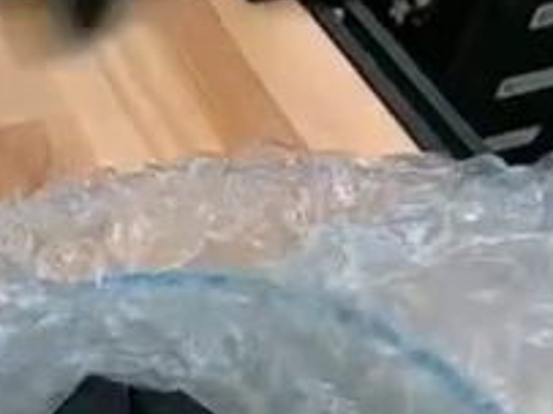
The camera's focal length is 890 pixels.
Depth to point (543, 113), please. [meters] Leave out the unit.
0.520

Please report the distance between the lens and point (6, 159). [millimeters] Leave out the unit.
271

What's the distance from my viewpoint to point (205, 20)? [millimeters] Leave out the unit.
343

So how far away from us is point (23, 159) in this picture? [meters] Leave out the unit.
0.273

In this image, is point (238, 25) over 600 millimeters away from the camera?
no

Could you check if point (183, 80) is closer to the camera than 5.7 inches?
no

